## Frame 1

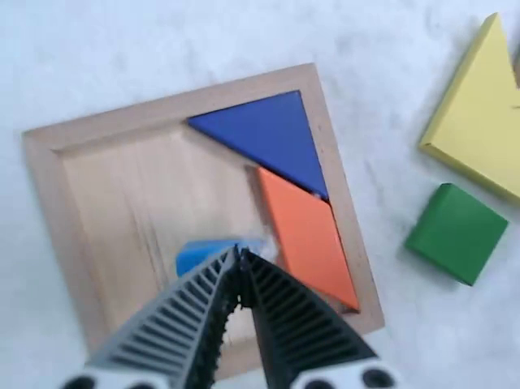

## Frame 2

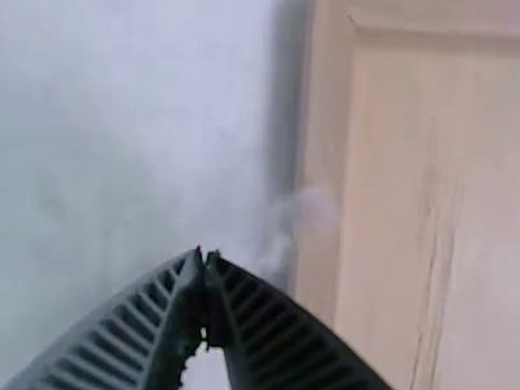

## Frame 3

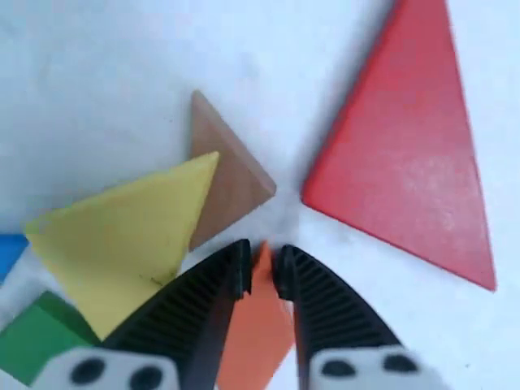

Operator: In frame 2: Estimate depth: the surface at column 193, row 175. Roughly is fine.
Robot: 5 in, roughly.
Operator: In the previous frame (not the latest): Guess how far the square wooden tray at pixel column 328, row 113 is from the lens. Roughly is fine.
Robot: Estimated at 5 in.
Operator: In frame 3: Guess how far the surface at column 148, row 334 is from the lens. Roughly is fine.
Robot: Depth: 3 in.
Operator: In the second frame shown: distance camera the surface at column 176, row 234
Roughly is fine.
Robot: Looks like 5 in.
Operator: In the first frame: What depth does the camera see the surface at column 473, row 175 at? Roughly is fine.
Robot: Its depth is about 6 in.
